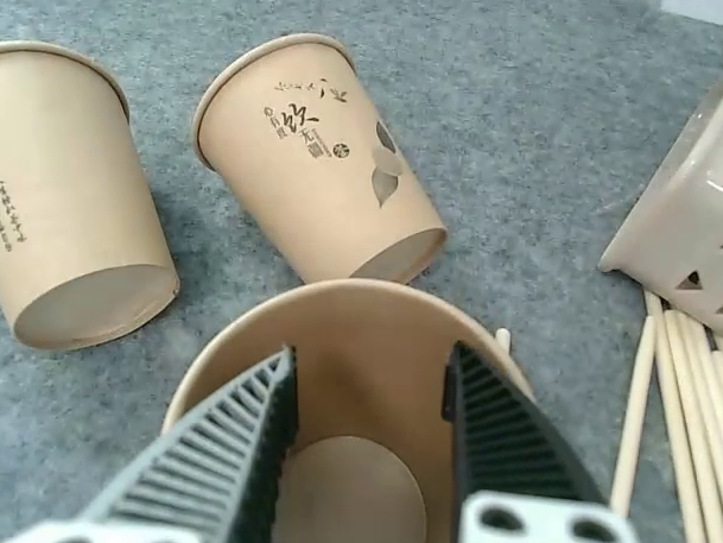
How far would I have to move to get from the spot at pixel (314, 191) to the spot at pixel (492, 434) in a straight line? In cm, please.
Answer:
Around 10.6 cm.
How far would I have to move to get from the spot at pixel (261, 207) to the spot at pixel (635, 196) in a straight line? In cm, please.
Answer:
Around 19.1 cm.
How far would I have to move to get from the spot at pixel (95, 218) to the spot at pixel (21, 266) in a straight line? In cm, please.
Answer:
Around 2.5 cm.
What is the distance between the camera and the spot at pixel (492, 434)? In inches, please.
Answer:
Around 3.7 in.
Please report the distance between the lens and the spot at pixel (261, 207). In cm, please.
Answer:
Around 18.6 cm.
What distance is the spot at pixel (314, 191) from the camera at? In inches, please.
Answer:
Around 6.9 in.
